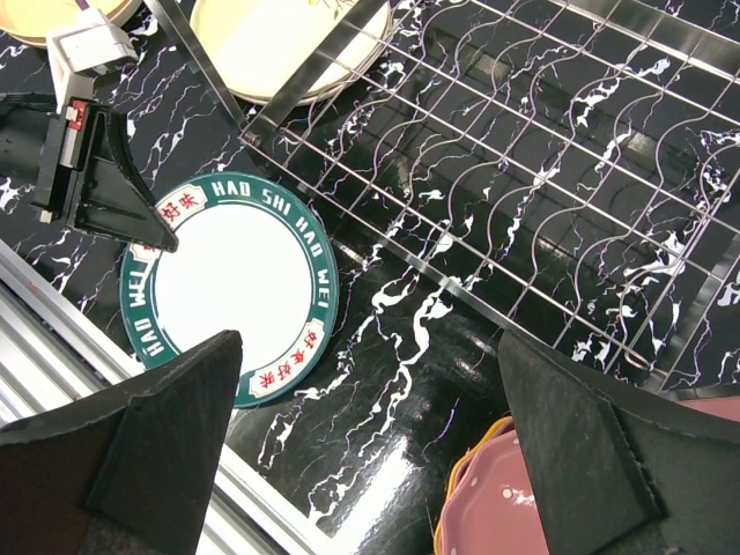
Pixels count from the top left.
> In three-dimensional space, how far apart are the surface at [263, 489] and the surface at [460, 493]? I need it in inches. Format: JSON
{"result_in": 6.5}
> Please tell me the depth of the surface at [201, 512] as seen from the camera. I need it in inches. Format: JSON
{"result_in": 4.5}
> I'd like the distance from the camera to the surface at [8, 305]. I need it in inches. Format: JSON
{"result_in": 17.7}
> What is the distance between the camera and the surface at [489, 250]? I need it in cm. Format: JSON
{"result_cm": 40.0}
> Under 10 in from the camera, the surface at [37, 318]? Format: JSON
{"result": false}
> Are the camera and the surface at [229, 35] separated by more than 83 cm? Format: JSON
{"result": false}
